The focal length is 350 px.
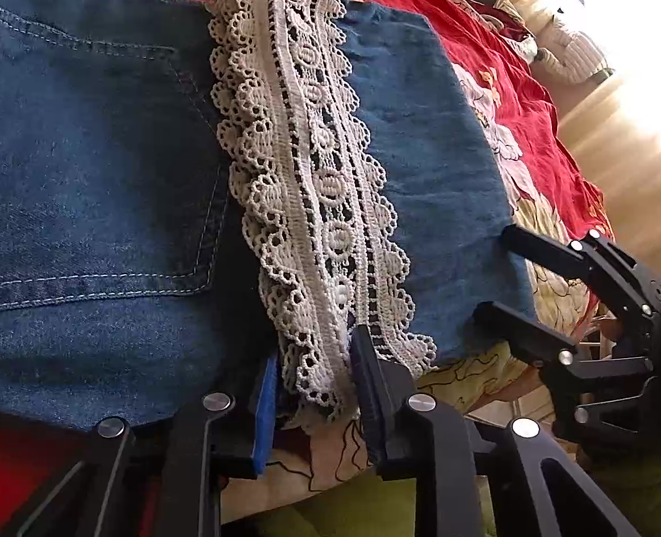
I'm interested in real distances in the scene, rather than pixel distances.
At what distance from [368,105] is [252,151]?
0.263 feet

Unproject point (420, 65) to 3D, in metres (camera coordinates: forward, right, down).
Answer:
(0.190, 0.059, -0.128)

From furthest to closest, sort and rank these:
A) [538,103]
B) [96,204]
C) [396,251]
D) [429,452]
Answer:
[538,103]
[396,251]
[96,204]
[429,452]

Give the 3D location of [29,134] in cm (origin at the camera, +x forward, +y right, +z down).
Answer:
(7.0, -9.1, -3.9)

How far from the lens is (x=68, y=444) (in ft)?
0.224

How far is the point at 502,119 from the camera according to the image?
12.71 inches

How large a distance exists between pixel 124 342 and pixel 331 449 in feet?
0.295

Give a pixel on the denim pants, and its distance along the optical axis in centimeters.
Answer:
(53, 193), 7.5 centimeters

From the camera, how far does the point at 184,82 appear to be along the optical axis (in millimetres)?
112

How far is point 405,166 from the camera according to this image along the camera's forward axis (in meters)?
0.161

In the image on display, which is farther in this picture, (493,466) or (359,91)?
(359,91)

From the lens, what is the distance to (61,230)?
74 millimetres

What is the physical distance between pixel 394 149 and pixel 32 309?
16.0 cm

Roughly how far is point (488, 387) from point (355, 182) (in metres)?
0.152

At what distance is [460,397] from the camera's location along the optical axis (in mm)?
171

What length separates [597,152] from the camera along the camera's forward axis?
45.22 inches

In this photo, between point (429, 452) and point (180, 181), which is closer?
point (429, 452)

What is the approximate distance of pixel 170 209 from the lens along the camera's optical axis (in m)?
0.101
